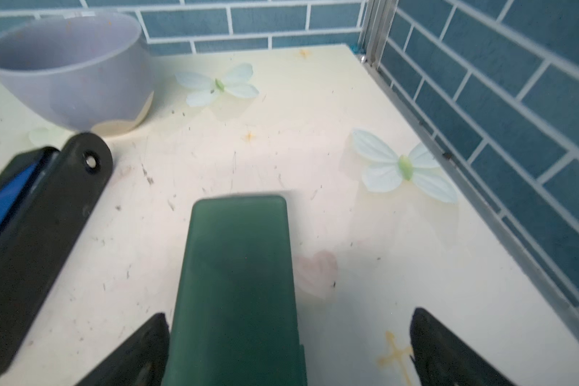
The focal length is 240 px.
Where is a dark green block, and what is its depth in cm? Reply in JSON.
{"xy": [236, 275], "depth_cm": 14.6}
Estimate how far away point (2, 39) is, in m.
0.209
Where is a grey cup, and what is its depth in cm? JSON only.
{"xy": [71, 69], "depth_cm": 18.1}
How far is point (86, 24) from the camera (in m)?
0.249
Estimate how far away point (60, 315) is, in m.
0.153
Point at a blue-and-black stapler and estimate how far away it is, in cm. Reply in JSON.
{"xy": [8, 249], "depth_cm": 13.9}
